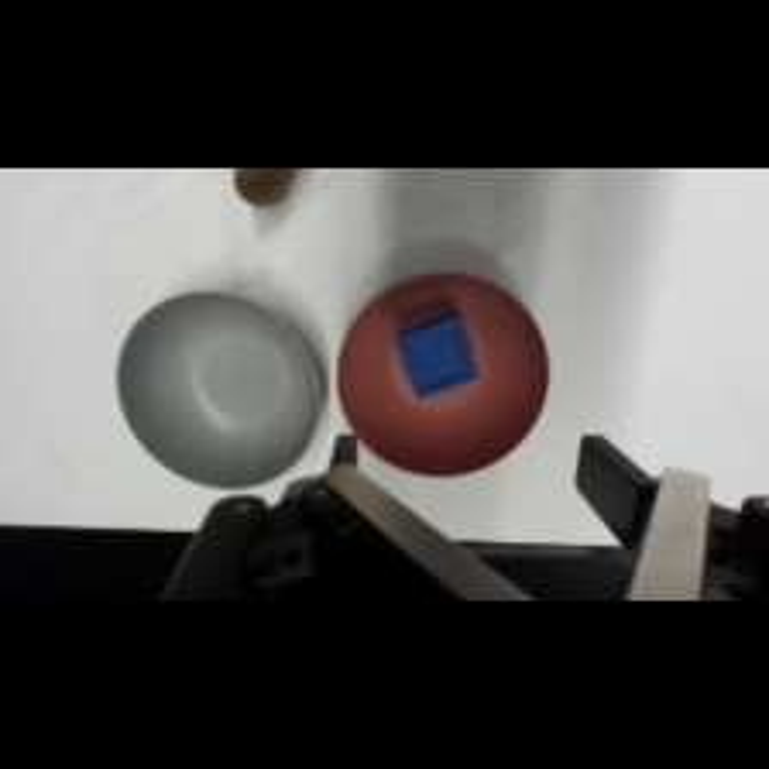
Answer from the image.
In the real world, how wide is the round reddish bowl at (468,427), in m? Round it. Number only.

0.17

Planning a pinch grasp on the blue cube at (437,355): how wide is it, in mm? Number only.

55

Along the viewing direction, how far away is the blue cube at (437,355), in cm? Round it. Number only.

35

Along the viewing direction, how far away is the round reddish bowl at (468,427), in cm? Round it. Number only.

40

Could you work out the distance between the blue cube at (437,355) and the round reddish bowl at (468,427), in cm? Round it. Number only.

9

